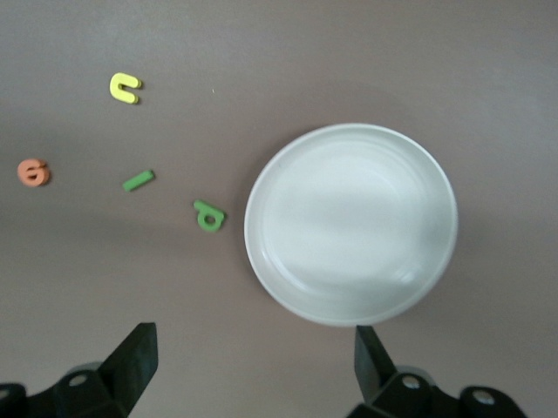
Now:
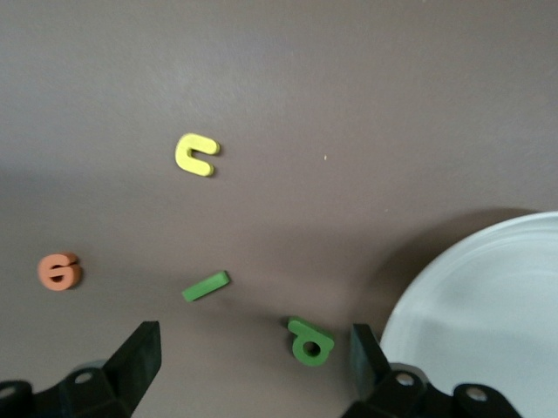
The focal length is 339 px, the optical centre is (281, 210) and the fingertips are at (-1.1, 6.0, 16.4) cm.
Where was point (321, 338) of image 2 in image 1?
[216, 213]
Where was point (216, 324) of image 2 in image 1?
[147, 206]
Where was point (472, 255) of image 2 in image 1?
[295, 154]
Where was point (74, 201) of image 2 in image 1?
[39, 122]
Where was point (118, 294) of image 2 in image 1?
[77, 188]
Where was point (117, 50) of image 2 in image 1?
[60, 8]
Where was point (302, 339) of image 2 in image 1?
[203, 214]
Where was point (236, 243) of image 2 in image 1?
[157, 150]
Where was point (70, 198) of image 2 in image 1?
[36, 119]
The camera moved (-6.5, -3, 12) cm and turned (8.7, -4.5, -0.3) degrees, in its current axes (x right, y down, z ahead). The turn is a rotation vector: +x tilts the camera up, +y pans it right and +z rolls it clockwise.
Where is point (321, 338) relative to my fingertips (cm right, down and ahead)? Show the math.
Match in image 1: (216, 213)
Lens distortion: small
Without the rotation = (216, 213) rotated by (-8.7, 4.5, 0.3) degrees = (242, 264)
Parallax in x = 242 − 321 = -79 px
Pixels from centre = 242 − 281 = -39 px
Depth = (focal length × move right − pixels from centre × move ahead) ÷ parallax = (339 × (-6.5) − (-39) × 12) ÷ (-79) = (-2203.5 − (-468)) ÷ (-79) = -1735.5 ÷ (-79) = 22.0 cm
Right of the camera = (x − centre x) × depth ÷ focal length = (321 − 281) × 22.0 ÷ 339 = 2.6 cm
Down from the camera = (y − centre y) × depth ÷ focal length = (338 − 210) × 22.0 ÷ 339 = 8.3 cm
From the fingertips = (right, down, depth) − fingertips = (2.6, 8.3, 22.0) − (-1.1, 6.0, 16.4) = (3.7, 2.3, 5.6) cm
Would the fingertips close on that exact spot? no
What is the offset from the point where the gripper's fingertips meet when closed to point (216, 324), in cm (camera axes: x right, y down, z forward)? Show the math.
Match in image 1: (147, 206)
Lens distortion: small
Without the rotation = (147, 206) rotated by (-8.7, 4.5, 0.3) degrees = (176, 257)
Parallax in y = 257 − 324 = -67 px
Pixels from centre = 257 − 210 = 47 px
Depth = (focal length × move down − pixels from centre × move ahead) ÷ parallax = (339 × (-3) − 47 × 12) ÷ (-67) = (-1017 − 564) ÷ (-67) = -1581 ÷ (-67) = 23.6 cm
Right of the camera = (x − centre x) × depth ÷ focal length = (216 − 281) × 23.6 ÷ 339 = -4.5 cm
Down from the camera = (y − centre y) × depth ÷ focal length = (324 − 210) × 23.6 ÷ 339 = 7.9 cm
From the fingertips = (right, down, depth) − fingertips = (-4.5, 7.9, 23.6) − (-1.1, 6.0, 16.4) = (-3.4, 1.9, 7.2) cm
Would the fingertips close on that exact spot? no
